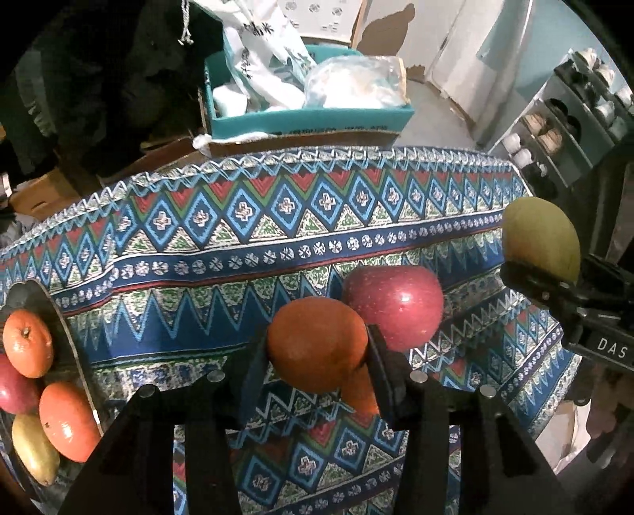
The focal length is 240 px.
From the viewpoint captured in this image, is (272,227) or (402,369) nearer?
(402,369)

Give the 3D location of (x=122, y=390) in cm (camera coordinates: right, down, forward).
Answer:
(-13.1, 8.4, 11.0)

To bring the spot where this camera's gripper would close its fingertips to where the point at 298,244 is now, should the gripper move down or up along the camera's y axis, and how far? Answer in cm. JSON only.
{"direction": "up", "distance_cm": 5.4}

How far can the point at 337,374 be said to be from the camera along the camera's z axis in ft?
0.308

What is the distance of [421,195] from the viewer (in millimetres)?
246

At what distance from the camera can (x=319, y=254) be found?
20.2cm

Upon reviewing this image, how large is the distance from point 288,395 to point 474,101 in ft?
5.820

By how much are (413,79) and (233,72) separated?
159.8cm

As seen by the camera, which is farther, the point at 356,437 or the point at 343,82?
the point at 343,82

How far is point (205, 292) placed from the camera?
0.164 m

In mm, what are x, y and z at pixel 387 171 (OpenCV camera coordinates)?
(75, -99, 230)

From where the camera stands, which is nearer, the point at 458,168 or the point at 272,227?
the point at 272,227

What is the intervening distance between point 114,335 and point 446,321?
0.285m

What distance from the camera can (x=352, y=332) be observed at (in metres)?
0.100

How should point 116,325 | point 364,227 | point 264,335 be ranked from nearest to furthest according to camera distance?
point 264,335, point 116,325, point 364,227

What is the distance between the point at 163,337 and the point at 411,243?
231 millimetres

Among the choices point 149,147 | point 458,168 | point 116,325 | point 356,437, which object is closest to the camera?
point 116,325

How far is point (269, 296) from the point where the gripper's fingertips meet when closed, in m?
0.062

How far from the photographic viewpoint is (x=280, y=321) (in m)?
0.102

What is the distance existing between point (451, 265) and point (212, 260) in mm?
233

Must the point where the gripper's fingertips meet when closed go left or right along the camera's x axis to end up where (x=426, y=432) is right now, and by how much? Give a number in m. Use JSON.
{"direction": "right", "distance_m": 0.029}

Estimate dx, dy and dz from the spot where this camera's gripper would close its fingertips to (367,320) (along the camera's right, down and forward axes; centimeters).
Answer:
(3.2, -0.3, 1.0)

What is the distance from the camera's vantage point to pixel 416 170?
24.6cm

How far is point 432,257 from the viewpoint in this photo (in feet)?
0.757

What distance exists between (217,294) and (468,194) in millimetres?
317

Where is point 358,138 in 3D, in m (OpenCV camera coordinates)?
(0.075, -0.223, 0.373)

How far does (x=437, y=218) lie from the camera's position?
0.247 meters
